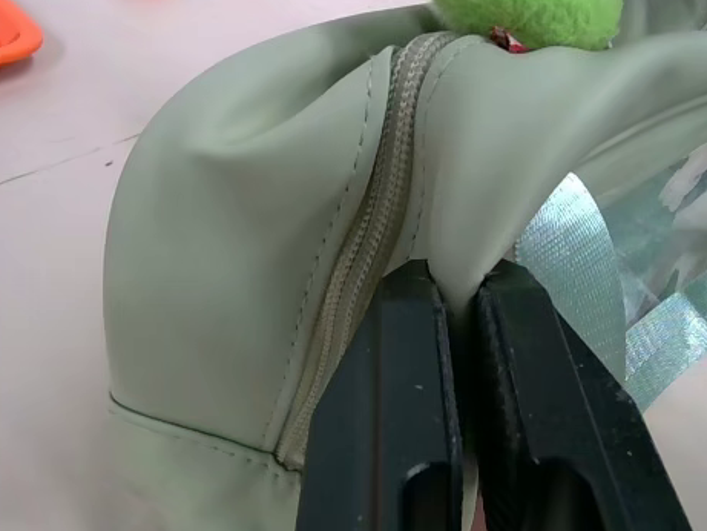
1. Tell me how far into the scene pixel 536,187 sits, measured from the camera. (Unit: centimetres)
8.6 centimetres
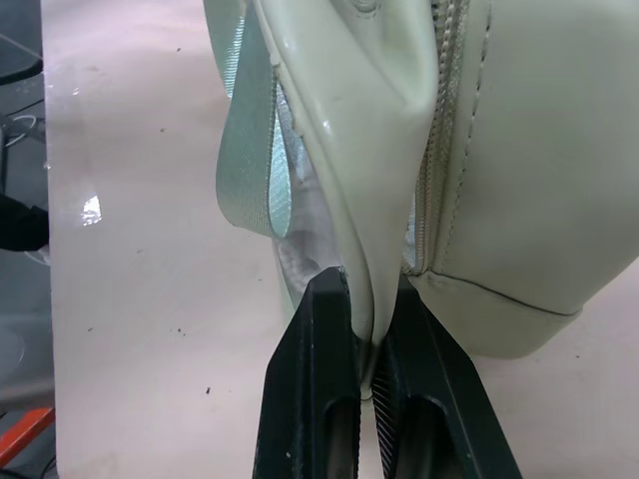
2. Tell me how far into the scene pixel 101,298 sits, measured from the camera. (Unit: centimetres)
21.0 centimetres
